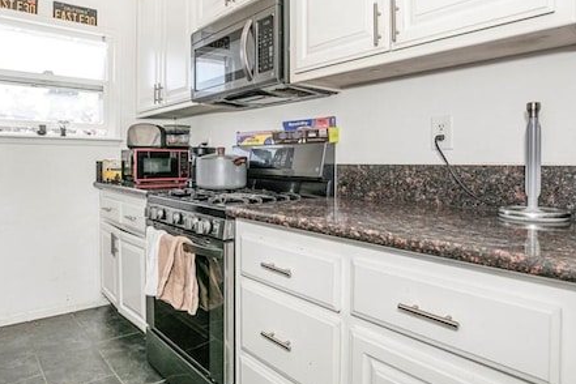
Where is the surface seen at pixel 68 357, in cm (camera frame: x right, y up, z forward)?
(-120, -89, 211)

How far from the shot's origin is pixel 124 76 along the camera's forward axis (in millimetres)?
2851

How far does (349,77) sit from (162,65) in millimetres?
1432

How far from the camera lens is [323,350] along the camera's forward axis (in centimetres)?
122

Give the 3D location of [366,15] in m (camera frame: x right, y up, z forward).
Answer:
(0.27, 0.62, 1.37)

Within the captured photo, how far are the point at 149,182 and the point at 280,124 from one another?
3.02 ft

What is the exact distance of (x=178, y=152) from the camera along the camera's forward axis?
2.65 meters

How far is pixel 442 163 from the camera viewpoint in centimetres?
158

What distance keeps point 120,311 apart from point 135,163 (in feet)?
3.05

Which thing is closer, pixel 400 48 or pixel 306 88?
pixel 400 48

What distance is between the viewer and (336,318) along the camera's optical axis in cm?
118

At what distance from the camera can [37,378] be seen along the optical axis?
1.89 metres

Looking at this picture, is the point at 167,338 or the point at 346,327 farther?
the point at 167,338

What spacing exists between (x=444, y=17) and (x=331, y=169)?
2.91 feet

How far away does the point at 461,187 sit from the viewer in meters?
1.53

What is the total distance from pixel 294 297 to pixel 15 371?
1645mm

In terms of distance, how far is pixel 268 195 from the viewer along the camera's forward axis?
192cm

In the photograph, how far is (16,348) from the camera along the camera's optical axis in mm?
2176

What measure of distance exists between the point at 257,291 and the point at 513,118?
105cm

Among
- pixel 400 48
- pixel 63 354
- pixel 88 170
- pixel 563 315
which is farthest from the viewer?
pixel 88 170

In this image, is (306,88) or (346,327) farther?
(306,88)

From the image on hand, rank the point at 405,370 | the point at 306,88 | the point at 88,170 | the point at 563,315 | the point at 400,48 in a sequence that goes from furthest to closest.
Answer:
the point at 88,170 → the point at 306,88 → the point at 400,48 → the point at 405,370 → the point at 563,315

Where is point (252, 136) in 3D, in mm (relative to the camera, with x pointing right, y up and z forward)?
(-217, 333, 2320)
